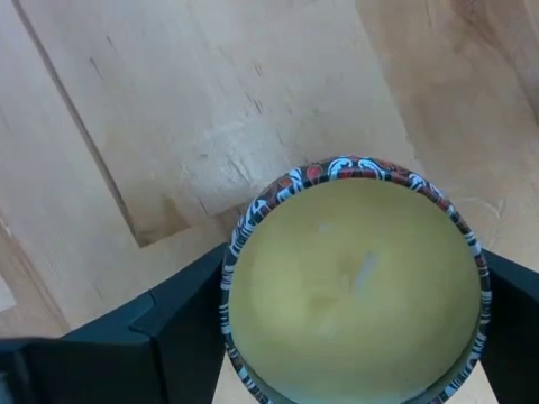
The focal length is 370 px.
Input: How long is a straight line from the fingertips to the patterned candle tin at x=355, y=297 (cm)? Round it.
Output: My estimate: 2 cm.
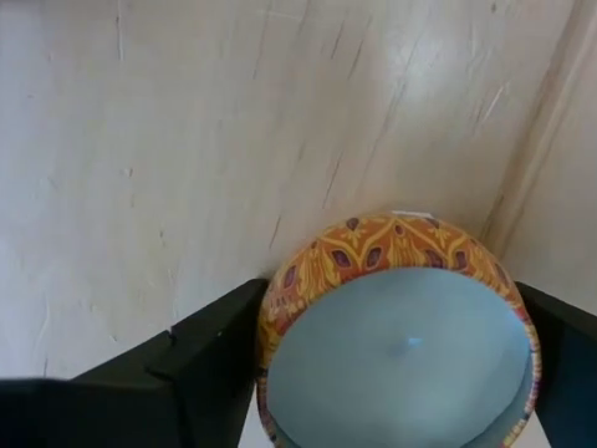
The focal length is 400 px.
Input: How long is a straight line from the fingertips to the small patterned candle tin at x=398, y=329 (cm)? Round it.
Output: My estimate: 3 cm.
